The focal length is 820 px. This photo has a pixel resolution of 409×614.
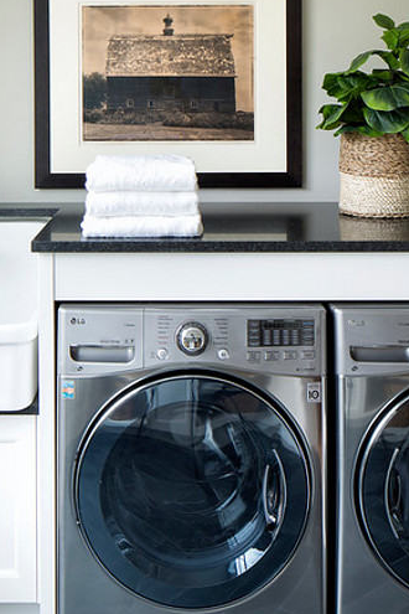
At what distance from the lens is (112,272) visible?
1.86 metres

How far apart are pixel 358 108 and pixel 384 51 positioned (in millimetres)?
308

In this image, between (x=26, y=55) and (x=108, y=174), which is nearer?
(x=108, y=174)

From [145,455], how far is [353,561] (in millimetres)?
534

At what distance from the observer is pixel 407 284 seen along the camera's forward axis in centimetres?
190

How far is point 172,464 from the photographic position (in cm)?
186

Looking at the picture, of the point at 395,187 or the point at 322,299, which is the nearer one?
the point at 322,299

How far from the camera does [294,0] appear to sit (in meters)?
2.60

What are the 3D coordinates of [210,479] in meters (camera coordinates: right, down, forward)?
(0.01, 0.38, 1.88)

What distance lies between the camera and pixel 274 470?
6.16 feet

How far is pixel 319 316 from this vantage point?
1.86 m

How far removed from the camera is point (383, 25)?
2308mm

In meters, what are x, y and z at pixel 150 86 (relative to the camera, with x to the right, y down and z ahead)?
(-0.18, -0.72, 2.62)

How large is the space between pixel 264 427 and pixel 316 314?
28 cm

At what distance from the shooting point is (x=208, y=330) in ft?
6.01

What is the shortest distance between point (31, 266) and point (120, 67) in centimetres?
71

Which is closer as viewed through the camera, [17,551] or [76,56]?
[17,551]

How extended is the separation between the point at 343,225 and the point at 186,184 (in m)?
0.50

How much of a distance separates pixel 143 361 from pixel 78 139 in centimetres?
109

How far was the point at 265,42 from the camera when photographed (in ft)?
8.60

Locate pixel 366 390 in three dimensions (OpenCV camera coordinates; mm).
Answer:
(361, 183, 1866)
